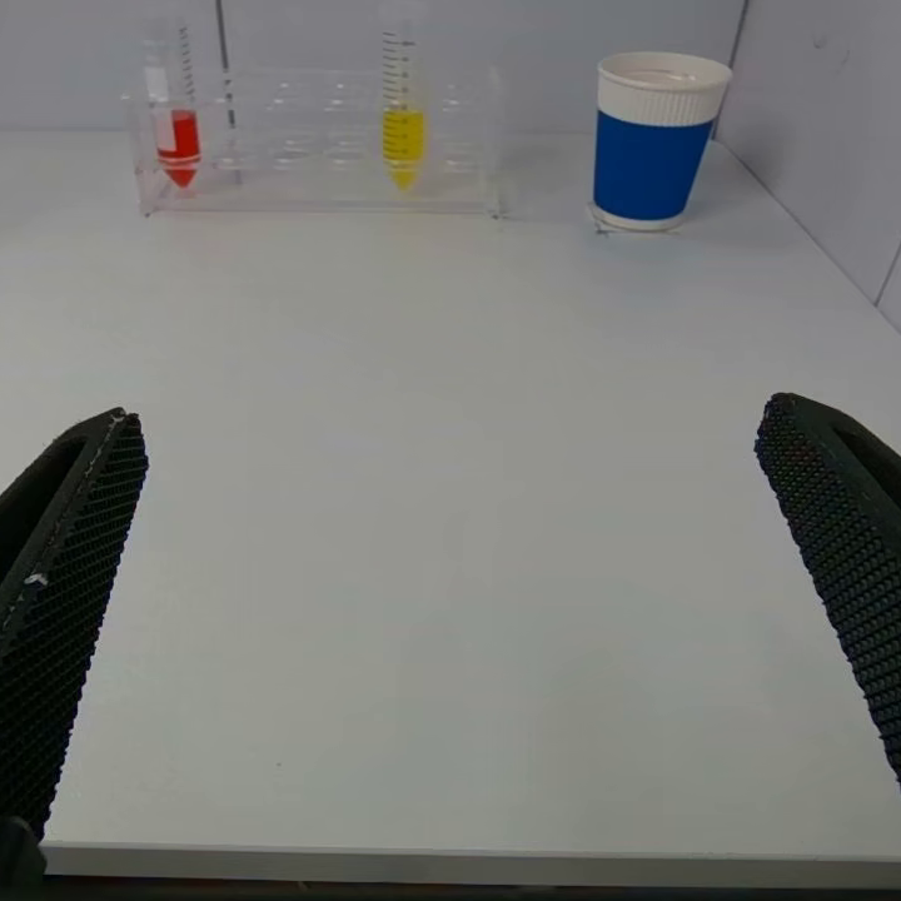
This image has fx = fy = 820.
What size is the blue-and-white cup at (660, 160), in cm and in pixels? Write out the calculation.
True size ≈ 10.9 cm
Opposite edges: (658, 229), (665, 53)
Size in the image = √((665 - 658)² + (229 - 53)²) = 176 px
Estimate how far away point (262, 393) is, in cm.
37.8
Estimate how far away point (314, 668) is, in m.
0.26
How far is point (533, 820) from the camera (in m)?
0.22
